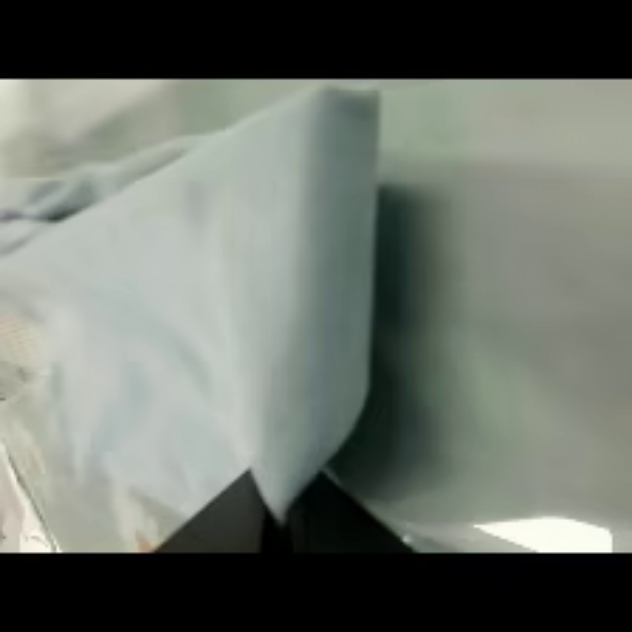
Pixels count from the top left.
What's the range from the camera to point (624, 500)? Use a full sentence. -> The distance from the camera to point (624, 500) is 14.0 cm.
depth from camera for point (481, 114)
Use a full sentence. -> The estimated depth of point (481, 114) from the camera is 13.4 cm.
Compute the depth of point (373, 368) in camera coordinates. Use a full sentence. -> The z-distance from the camera to point (373, 368) is 18.8 cm.
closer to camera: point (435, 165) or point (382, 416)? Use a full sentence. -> Of point (435, 165) and point (382, 416), the camera is closer to point (435, 165).
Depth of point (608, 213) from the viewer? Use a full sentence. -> From the lens, point (608, 213) is about 11.7 cm away.
